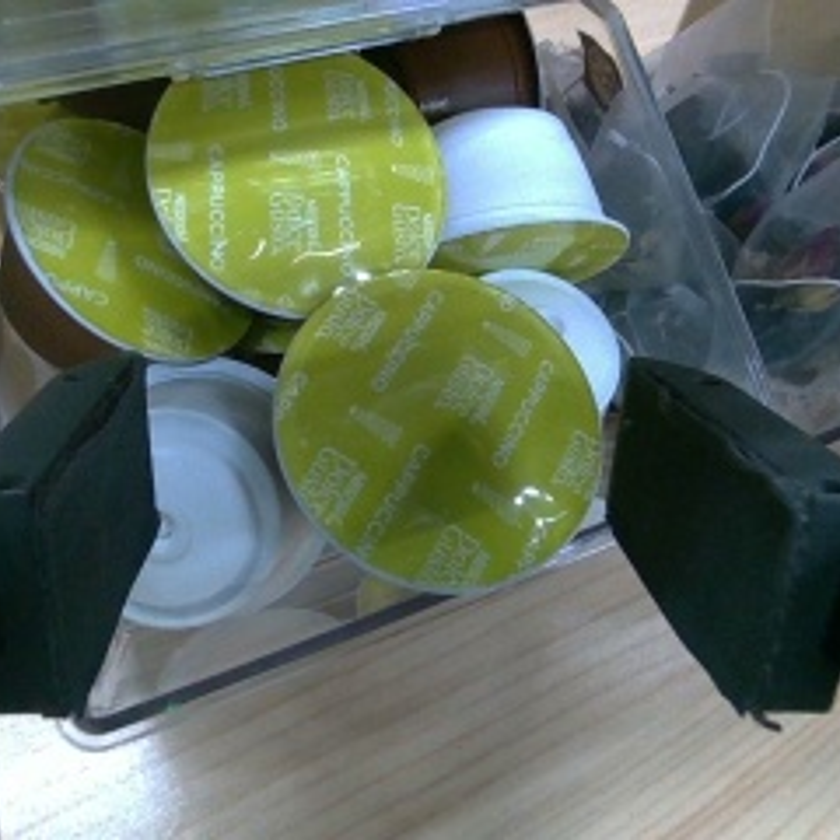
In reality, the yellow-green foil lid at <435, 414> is 5.2 cm wide.
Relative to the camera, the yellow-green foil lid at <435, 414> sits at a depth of 11.8 cm.
